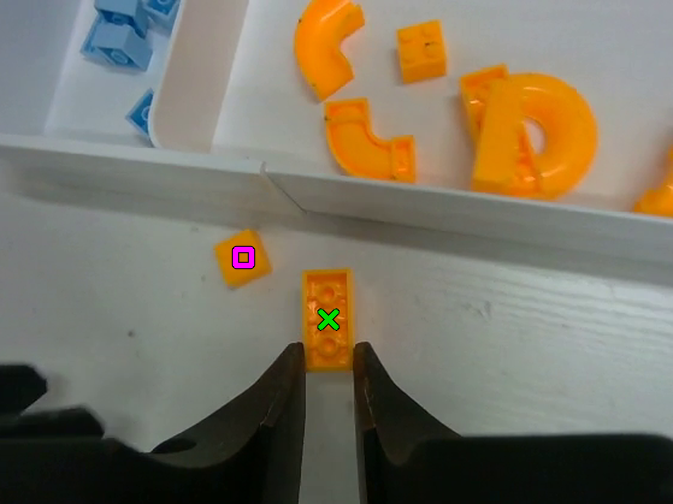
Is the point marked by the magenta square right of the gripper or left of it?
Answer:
left
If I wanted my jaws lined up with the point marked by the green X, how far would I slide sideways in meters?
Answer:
left 0.001 metres
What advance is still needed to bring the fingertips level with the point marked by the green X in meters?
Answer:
0.011 metres
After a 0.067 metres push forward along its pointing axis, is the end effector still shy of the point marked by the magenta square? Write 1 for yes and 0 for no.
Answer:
0
